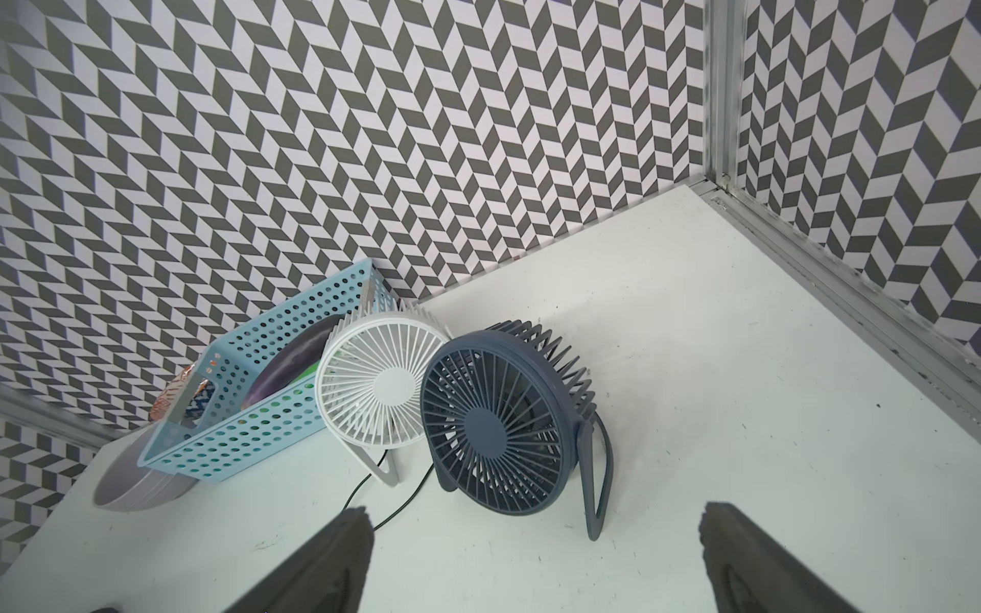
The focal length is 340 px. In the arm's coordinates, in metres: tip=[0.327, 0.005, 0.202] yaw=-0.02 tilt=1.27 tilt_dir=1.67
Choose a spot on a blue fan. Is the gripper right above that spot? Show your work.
Blue fan: pixel (498, 419)
Going straight down, the gripper lands: below the picture
Error right in the picture: about -0.051 m
Error up in the picture: about 0.087 m
Picture right, in the arm's axes = (cos(yaw), sin(yaw)) = (cos(-0.02), sin(-0.02)) = (1.000, -0.020)
Picture up, in the arm's axes = (-sin(yaw), cos(yaw)) = (0.020, 1.000)
Move = error right * picture right + error up * picture up = -0.051 * (1.000, -0.020) + 0.087 * (0.020, 1.000) = (-0.049, 0.088) m
Goal = tip + move = (0.327, 0.005) + (-0.049, 0.088) = (0.278, 0.093) m
Distance to move = sqrt((-0.049)^2 + 0.088^2) = 0.101 m
Lined up (within 0.02 m)? 0.101 >= 0.02, so no
